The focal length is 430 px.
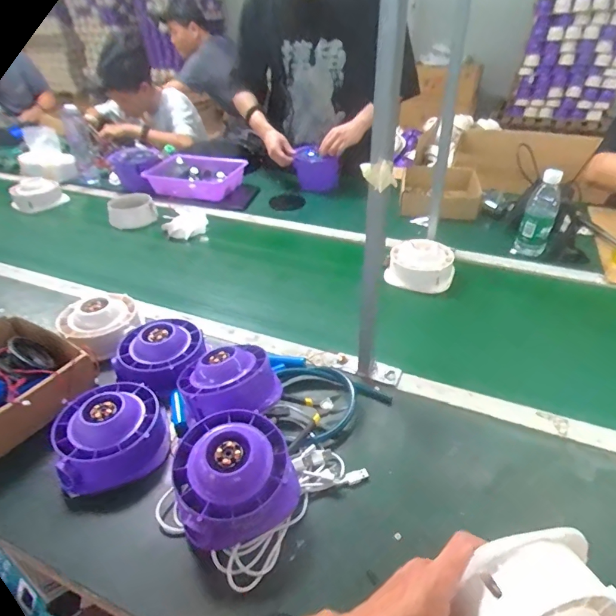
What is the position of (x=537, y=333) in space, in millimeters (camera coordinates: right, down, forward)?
(463, 51, 866)

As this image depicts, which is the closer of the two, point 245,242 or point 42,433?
point 42,433

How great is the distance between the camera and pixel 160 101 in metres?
1.899

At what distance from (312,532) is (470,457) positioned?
0.223 m

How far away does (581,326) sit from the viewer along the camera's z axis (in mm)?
844

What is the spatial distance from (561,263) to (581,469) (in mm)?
563

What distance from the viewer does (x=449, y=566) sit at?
1.070 feet

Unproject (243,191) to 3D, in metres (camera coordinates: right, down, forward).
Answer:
(-0.212, -0.380, 1.406)

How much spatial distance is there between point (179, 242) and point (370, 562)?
941 millimetres

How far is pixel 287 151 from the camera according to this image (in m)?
1.371

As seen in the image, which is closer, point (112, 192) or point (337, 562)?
point (337, 562)

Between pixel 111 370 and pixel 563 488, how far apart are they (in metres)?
0.672

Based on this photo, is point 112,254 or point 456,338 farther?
point 112,254

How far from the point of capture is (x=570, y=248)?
0.975 m

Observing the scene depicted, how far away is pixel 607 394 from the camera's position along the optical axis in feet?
2.719

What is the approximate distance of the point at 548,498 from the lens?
0.508 meters

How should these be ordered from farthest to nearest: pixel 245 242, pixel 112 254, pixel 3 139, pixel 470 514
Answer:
1. pixel 3 139
2. pixel 112 254
3. pixel 245 242
4. pixel 470 514

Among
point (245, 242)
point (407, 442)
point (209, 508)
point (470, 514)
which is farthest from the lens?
point (245, 242)

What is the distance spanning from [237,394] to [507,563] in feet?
1.173

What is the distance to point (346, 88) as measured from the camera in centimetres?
135.5

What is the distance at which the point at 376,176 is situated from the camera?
48.5cm

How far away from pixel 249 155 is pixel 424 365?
3.403 ft

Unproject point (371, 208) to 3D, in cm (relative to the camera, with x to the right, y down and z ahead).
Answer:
(7.7, -12.1, 51.9)
